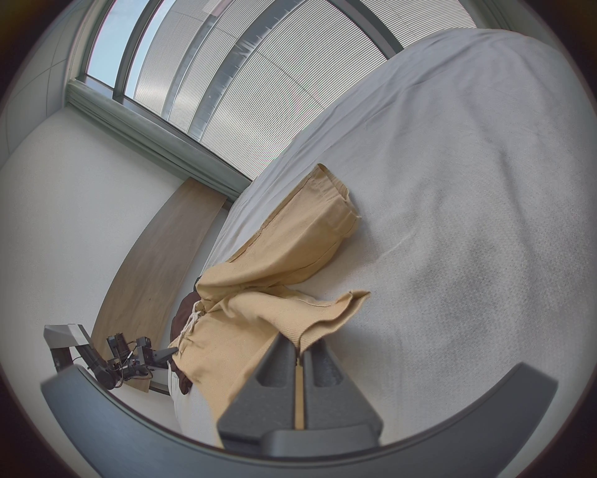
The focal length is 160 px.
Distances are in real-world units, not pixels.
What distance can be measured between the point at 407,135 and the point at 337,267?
0.200 metres

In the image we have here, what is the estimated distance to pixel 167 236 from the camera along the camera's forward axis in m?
0.896

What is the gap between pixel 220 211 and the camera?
4.211 feet

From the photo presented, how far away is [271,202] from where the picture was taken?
469 millimetres

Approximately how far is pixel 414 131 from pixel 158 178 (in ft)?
5.416

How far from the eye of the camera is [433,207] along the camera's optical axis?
10.8 cm

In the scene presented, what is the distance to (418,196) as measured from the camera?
0.405ft

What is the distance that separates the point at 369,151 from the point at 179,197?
134.4cm

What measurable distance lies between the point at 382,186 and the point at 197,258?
1.166m

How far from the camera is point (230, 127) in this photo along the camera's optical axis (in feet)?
3.265

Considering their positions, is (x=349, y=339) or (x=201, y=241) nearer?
(x=349, y=339)

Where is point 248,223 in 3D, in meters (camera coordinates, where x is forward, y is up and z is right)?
(0.549, 0.054, -0.171)

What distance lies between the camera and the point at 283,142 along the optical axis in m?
1.075

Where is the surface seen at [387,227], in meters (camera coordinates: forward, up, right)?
(0.138, 0.011, 0.083)

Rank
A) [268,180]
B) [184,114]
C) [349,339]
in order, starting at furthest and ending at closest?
[184,114]
[268,180]
[349,339]

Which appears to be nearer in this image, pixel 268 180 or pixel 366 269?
pixel 366 269

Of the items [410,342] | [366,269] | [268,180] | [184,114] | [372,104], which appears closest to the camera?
[410,342]

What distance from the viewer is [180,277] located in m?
0.858

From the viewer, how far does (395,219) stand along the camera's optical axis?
0.134m

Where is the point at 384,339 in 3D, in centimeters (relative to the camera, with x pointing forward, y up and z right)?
(9.4, -7.1, 6.1)

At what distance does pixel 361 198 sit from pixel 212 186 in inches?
54.62

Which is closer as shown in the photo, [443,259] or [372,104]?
[443,259]

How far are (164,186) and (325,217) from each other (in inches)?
60.28
